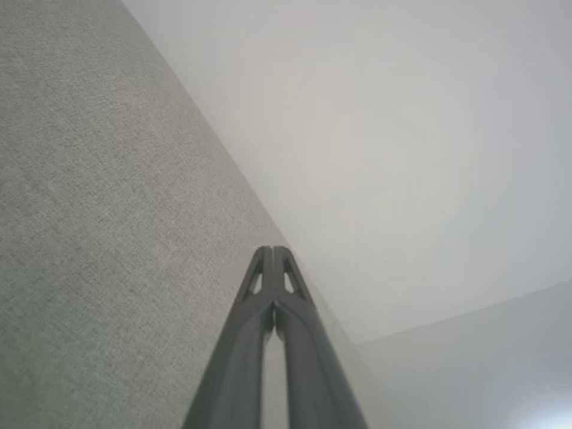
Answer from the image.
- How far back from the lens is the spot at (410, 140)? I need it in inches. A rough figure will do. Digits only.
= 22
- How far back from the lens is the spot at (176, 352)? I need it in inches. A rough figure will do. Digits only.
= 8
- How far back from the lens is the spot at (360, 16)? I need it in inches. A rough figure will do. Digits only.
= 18
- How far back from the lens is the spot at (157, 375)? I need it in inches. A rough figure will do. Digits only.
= 7
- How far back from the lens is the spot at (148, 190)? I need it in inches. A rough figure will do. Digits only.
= 9
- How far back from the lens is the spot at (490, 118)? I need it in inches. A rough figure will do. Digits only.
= 19
